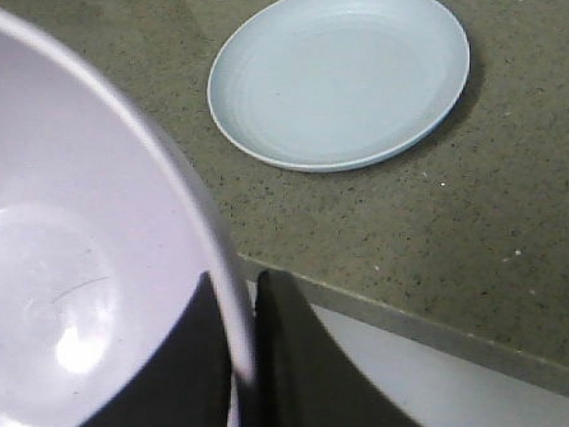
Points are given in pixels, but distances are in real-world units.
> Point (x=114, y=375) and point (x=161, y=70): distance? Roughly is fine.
50 cm
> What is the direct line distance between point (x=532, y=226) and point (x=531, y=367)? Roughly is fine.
9 cm
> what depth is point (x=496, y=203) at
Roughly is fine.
45 cm
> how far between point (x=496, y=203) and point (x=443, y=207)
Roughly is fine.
4 cm
